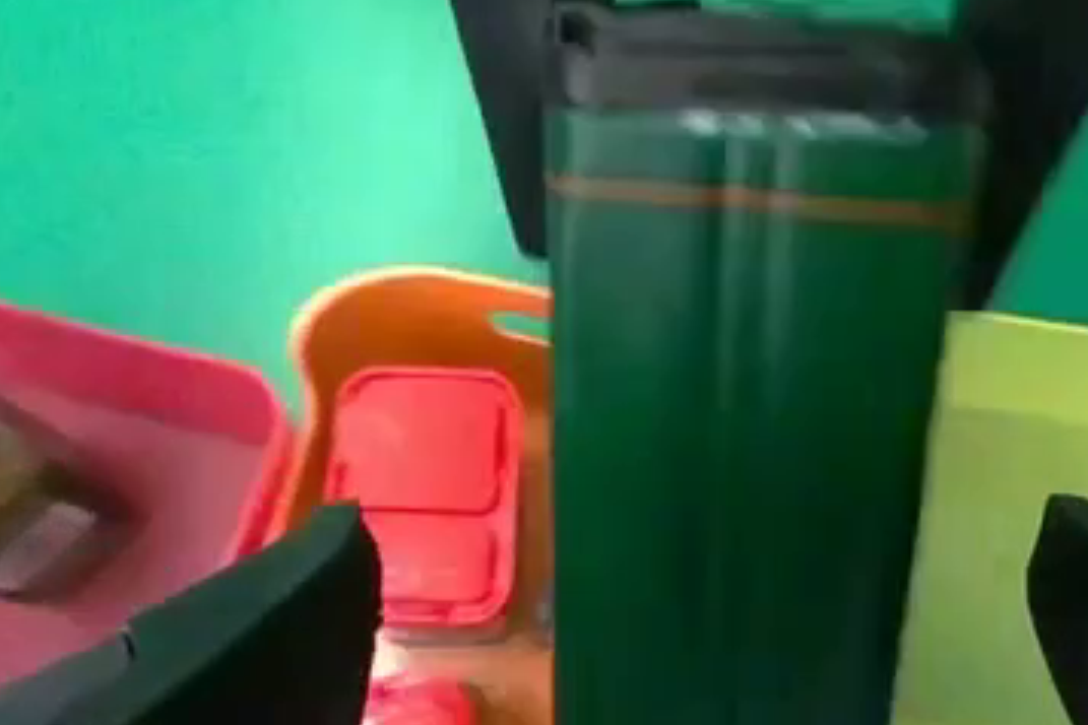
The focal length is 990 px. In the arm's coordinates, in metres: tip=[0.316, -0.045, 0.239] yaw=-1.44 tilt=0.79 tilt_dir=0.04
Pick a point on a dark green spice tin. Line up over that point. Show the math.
Dark green spice tin: pixel (754, 437)
Spot straight below the gripper: (704, 552)
Offset right in the image ≈ -0.003 m
Offset up in the image ≈ -0.003 m
Image right, in the arm's axes = (cos(yaw), sin(yaw)) = (cos(-1.44), sin(-1.44)) = (0.130, -0.991)
Image up, in the arm's axes = (-sin(yaw), cos(yaw)) = (0.991, 0.130)
Move = offset right × image right + offset up × image up = -0.003 × (0.130, -0.991) + (-0.003) × (0.991, 0.130) = (-0.003, 0.003) m
Target = tip + move = (0.316, -0.045) + (-0.003, 0.003) = (0.313, -0.042) m
Distance to move = √((-0.003)² + 0.003²) = 0.004 m
Lined up already (within 0.02 m)? 0.004 < 0.02, so yes
